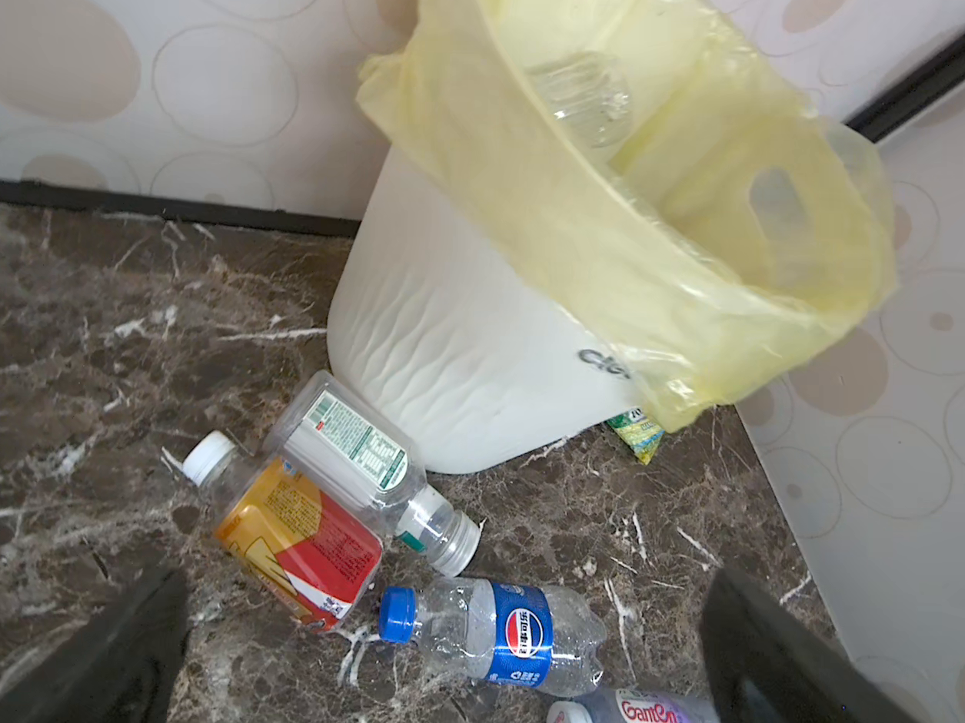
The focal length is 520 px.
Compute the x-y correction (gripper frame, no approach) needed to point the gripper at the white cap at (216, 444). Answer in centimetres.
14.1 centimetres left / 13.3 centimetres down
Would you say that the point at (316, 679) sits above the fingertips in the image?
no
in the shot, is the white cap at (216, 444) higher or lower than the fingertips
higher
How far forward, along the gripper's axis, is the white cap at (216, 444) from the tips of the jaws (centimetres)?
19.6 centimetres
